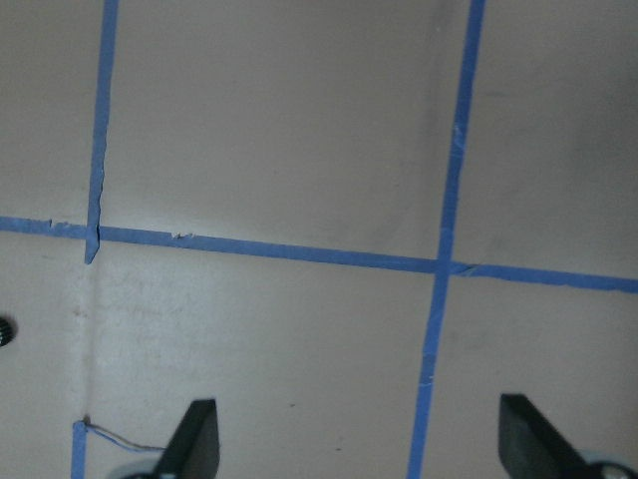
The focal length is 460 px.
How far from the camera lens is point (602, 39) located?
30.9 centimetres

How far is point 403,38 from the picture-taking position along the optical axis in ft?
1.018

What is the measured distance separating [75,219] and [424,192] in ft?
0.800

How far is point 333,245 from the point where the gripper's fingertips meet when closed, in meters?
0.172

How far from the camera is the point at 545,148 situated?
316 mm

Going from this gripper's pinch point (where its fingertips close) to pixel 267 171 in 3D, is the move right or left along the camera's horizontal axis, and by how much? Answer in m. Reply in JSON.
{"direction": "left", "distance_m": 0.049}

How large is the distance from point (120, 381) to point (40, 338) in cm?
6.5

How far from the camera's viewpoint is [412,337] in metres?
0.329

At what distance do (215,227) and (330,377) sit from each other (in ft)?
0.441

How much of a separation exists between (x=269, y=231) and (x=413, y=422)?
0.565 feet

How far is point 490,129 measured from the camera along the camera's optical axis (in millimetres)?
315

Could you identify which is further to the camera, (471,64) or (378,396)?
(378,396)

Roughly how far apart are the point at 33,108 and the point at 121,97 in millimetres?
62

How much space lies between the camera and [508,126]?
0.315 m

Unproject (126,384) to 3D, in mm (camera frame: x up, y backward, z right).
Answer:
(-105, -335, -141)

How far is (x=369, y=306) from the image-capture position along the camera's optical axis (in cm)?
32.7

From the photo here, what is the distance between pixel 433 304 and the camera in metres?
0.327

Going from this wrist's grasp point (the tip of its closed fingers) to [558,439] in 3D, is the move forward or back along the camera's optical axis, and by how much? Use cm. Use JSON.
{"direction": "back", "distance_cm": 4.5}

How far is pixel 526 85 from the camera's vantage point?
312 millimetres

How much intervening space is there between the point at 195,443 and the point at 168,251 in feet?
0.729

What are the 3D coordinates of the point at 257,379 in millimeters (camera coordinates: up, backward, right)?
(-101, -333, -46)

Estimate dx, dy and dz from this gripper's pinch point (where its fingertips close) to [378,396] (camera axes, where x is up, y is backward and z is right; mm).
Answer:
(-55, -173, 29)

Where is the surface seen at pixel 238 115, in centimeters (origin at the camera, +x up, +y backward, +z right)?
(8.5, -31.6, -5.6)
